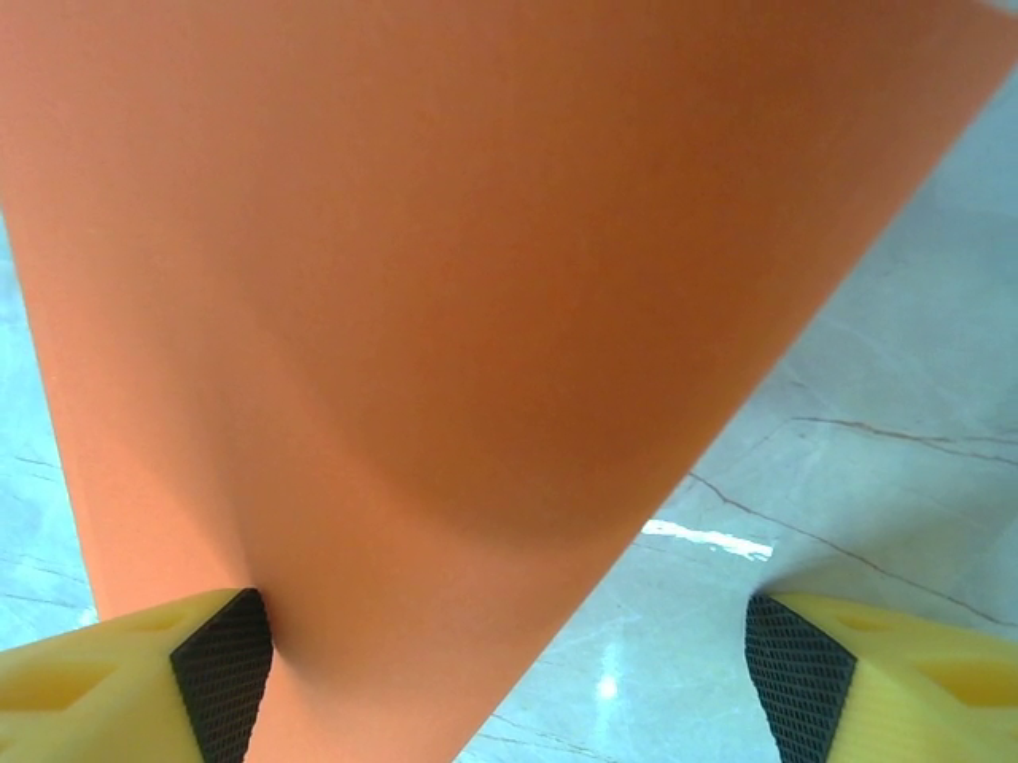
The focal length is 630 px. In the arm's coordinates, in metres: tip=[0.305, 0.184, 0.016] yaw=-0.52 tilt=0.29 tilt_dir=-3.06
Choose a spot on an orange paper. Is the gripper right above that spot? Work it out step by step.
Orange paper: pixel (477, 286)
Where the gripper would land: (517, 598)
Offset right in the image ≈ -0.003 m
Offset up in the image ≈ 0.052 m
Image right, in the arm's axes = (cos(yaw), sin(yaw)) = (cos(-0.52), sin(-0.52)) = (0.868, -0.497)
Image up, in the arm's axes = (-sin(yaw), cos(yaw)) = (0.497, 0.868)
Move = offset right × image right + offset up × image up = -0.003 × (0.868, -0.497) + 0.052 × (0.497, 0.868) = (0.023, 0.047) m
New position = tip + move = (0.305, 0.184) + (0.023, 0.047) = (0.328, 0.231) m
Distance to move = √(0.023² + 0.047²) = 0.052 m
Lined up (within 0.02 m)? 0.052 ≥ 0.02, so no
